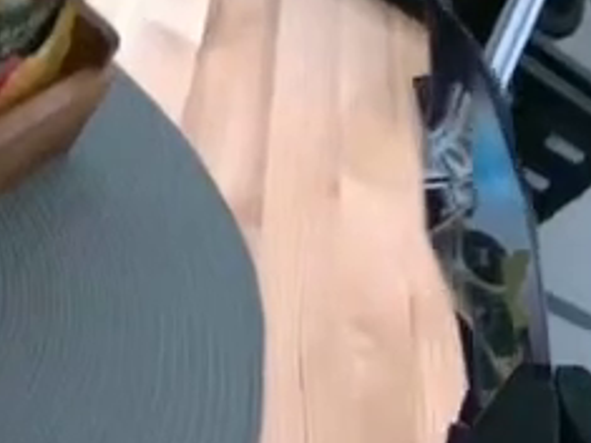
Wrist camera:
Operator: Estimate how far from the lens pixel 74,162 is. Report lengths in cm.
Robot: 38.2 centimeters
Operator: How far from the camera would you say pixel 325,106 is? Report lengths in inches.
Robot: 20.3 inches
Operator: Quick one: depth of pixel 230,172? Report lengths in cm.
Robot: 43.5 centimeters
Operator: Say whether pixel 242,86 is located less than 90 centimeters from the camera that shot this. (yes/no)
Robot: yes
